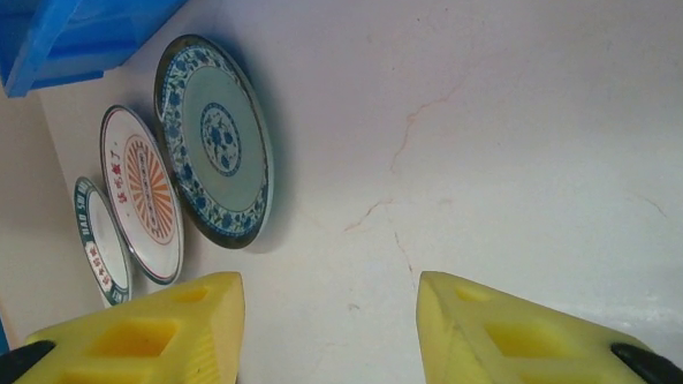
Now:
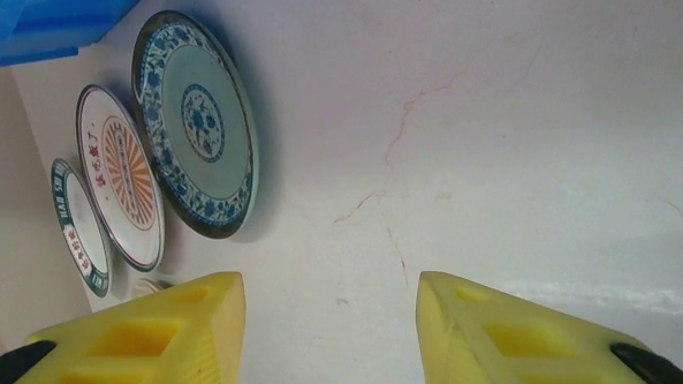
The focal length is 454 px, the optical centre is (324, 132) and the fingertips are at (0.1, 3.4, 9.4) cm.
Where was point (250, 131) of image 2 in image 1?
[265, 146]
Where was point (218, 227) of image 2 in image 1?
[234, 238]
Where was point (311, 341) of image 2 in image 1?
[324, 348]
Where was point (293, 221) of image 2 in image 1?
[306, 231]
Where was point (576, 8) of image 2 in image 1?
[559, 25]
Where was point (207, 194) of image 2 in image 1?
[225, 207]
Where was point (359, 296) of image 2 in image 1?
[370, 302]
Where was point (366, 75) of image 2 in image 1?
[372, 90]
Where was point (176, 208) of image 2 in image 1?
[195, 221]
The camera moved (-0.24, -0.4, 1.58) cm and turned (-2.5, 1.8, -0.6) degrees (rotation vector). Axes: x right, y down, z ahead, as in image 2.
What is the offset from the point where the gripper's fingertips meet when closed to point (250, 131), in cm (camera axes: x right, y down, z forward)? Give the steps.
In image 1: (265, 146)
Lens distortion: small
With the camera's turn undone = (265, 146) rotated by (2.5, -1.8, 0.6) degrees = (250, 126)
Shift in y = 126 - 131 = -5 px, too small to triangulate
Depth ≈ 24.3 cm
Right of the camera = (x - centre x) · depth / focal length = (250 - 324) · 24.3 / 454 = -4.0 cm
Down from the camera = (y - centre y) · depth / focal length = (131 - 132) · 24.3 / 454 = -0.1 cm
Offset = (right, down, depth) - fingertips = (-4.0, -0.1, 24.3) - (0.1, 3.4, 9.4) = (-4.1, -3.5, 14.9) cm
Between the fingers? no
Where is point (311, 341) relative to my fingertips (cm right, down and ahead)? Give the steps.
In image 1: (324, 348)
Lens distortion: small
With the camera's turn undone = (324, 348) rotated by (2.5, -1.8, 0.6) degrees = (308, 324)
Shift in y = 324 - 341 = -17 px
Pixels from centre = 324 - 132 = 192 px
Depth = (focal length · move down - pixels from centre · move ahead) / shift = (454 · (-0.4) - 192 · 1.58) / (-17) = (-181.6 - 303.36) / (-17) = -484.96 / (-17) = 28.5 cm
Right of the camera = (x - centre x) · depth / focal length = (311 - 324) · 28.5 / 454 = -0.8 cm
Down from the camera = (y - centre y) · depth / focal length = (341 - 132) · 28.5 / 454 = 13.1 cm
Offset = (right, down, depth) - fingertips = (-0.8, 13.1, 28.5) - (0.1, 3.4, 9.4) = (-0.9, 9.7, 19.1) cm
Between the fingers? no
